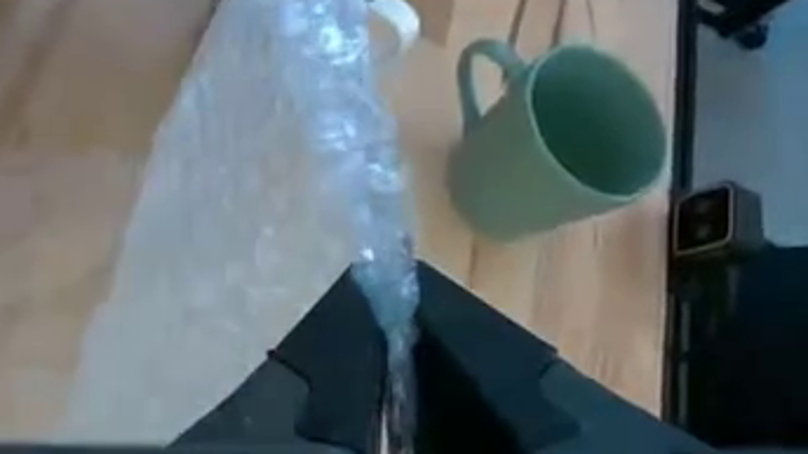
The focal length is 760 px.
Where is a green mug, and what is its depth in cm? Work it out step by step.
Position in the image: (515, 187)
Endpoints: (463, 138), (665, 149)
Size in pixels = sqrt((665 - 463)**2 + (149 - 138)**2) = 202 px
Actual size ~ 10.6 cm
Distance = focal length * actual size / size in pixels = 760 * 10.6 / 202 = 39.9 cm
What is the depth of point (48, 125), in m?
0.390
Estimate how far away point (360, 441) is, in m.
0.061
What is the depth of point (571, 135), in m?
0.442
